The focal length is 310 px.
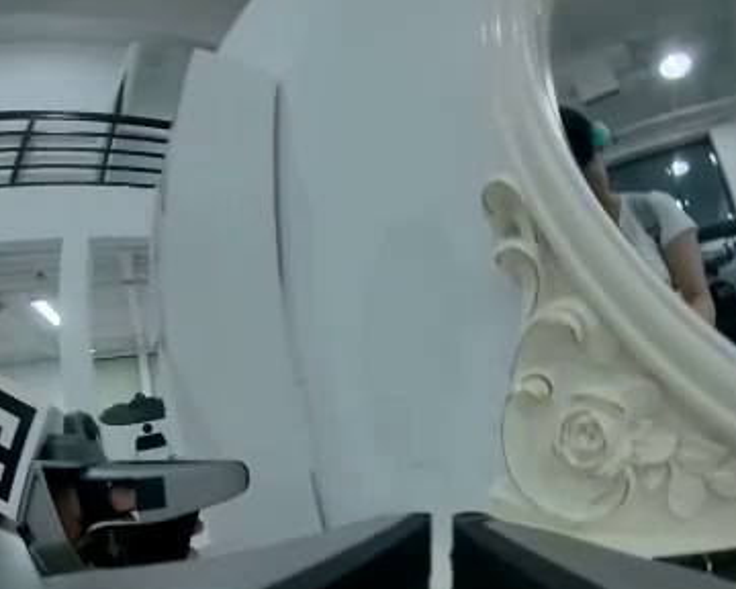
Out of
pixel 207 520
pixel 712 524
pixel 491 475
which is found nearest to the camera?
pixel 712 524

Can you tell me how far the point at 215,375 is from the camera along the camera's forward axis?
0.589 metres

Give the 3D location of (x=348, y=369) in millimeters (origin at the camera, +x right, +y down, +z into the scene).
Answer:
(-35, 125, 521)

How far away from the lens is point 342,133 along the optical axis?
1.883ft

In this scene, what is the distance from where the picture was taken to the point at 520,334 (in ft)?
0.795

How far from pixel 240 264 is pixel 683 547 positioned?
2.668 ft

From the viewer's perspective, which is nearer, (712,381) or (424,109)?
(712,381)

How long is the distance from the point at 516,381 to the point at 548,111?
9.57 inches

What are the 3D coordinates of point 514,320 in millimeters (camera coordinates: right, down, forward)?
(146, 23, 288)

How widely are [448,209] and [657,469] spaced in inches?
13.47

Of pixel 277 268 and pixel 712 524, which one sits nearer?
pixel 712 524

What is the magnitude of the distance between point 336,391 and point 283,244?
38.1 centimetres

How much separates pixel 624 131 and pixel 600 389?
0.803ft

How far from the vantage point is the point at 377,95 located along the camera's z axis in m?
0.500

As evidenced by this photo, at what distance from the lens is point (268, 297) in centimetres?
70.8

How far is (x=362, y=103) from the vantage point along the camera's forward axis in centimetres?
53.1

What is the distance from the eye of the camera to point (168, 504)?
0.481 feet

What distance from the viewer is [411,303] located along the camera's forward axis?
1.340ft

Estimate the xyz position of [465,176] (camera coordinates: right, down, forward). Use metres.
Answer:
(0.108, -0.142, 0.349)

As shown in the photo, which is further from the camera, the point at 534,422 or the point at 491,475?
the point at 491,475

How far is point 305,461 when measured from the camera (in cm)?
63.4

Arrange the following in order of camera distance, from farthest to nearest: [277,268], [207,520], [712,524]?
1. [277,268]
2. [207,520]
3. [712,524]

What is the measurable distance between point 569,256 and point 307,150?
2.061 feet
